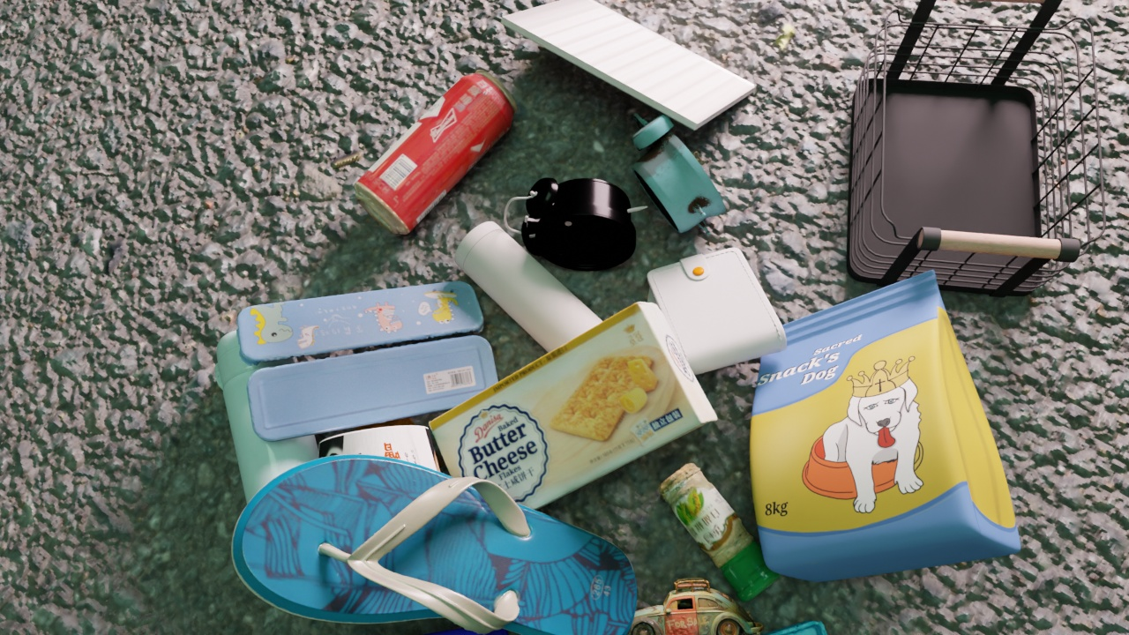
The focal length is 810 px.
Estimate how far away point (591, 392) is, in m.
0.614
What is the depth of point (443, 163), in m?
0.733
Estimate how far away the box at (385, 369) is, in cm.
69.3
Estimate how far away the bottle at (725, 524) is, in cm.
64.6
